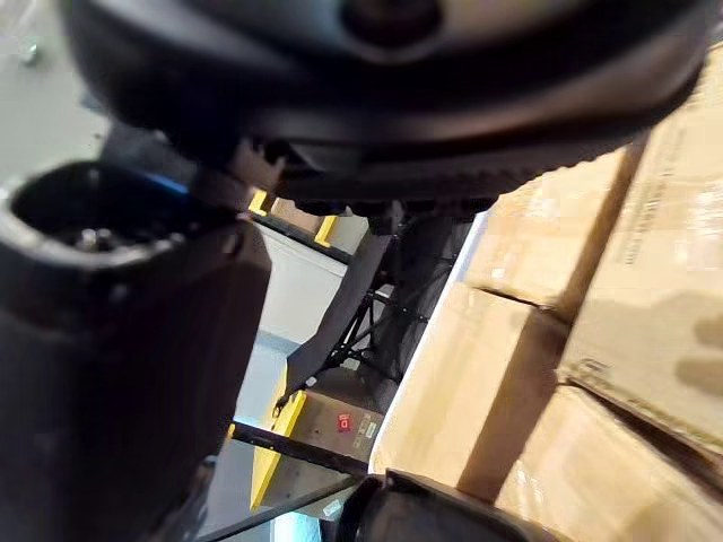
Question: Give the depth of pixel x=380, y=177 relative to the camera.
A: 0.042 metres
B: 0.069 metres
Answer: B: 0.069 metres

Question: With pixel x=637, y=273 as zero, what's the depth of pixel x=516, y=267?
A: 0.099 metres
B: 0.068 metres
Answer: A: 0.099 metres

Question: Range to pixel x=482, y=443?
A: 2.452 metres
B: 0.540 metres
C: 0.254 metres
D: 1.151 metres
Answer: C: 0.254 metres

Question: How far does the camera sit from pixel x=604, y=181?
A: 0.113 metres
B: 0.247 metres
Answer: B: 0.247 metres

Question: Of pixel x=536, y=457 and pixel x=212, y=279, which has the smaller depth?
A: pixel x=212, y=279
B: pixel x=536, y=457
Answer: A: pixel x=212, y=279

